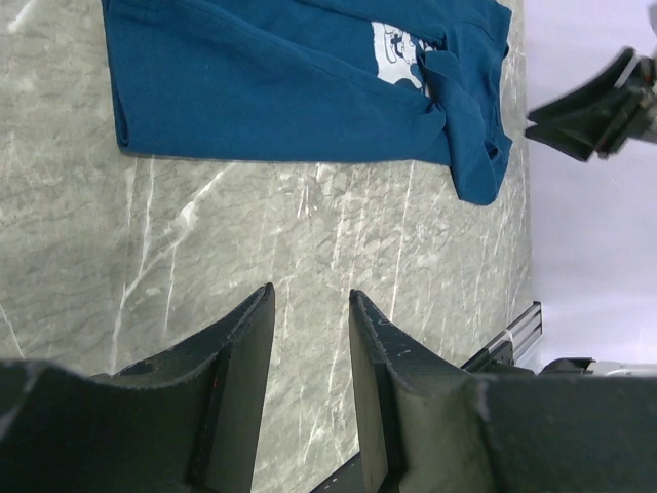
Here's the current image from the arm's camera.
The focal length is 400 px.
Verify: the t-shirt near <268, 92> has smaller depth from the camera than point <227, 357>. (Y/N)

N

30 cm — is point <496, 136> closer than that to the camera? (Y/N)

N

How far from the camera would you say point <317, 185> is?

36.1 cm

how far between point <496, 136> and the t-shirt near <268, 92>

45.4 cm

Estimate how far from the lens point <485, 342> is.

64.1 cm

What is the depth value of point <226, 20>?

26.0 cm

